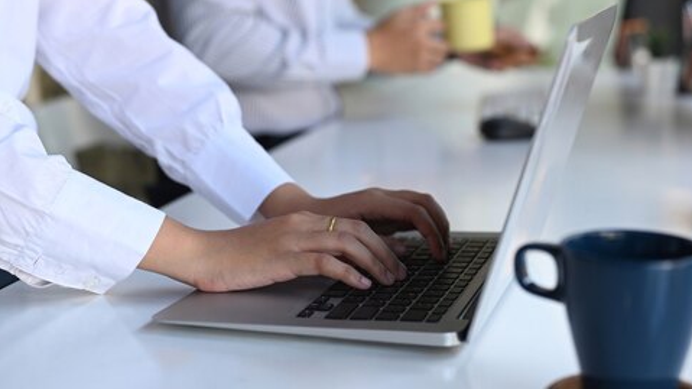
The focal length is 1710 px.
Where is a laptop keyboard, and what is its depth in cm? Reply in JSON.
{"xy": [409, 291], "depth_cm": 146.7}
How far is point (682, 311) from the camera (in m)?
1.16
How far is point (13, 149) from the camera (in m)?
1.47
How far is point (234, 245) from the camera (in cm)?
151.3
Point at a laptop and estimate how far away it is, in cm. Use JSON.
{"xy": [431, 284], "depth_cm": 148.6}
